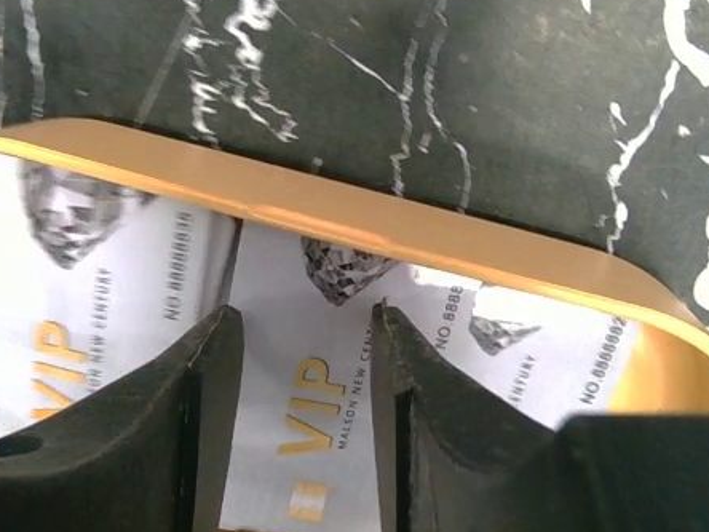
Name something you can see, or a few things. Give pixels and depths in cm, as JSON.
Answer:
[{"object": "tan oval tray", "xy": [186, 168], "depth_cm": 13.7}]

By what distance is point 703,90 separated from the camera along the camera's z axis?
0.15m

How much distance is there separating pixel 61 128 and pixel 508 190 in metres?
0.10

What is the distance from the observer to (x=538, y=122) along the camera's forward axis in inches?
6.01

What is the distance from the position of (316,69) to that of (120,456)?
0.351 ft

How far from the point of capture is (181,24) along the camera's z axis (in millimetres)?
155

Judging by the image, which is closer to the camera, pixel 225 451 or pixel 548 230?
pixel 225 451

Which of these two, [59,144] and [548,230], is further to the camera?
[548,230]

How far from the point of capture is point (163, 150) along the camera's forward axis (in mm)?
144

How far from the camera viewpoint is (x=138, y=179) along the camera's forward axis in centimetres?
12.6

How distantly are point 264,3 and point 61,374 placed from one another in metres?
0.10

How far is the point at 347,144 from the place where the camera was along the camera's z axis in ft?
0.52

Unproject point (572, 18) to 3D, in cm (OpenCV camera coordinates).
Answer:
(4.6, -5.2, 14.5)

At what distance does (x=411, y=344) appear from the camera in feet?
0.38

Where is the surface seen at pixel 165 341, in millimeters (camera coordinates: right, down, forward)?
(-42, 17, 153)

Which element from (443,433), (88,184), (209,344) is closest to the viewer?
(443,433)

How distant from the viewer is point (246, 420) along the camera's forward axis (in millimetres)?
169

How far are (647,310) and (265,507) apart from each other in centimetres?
10.7
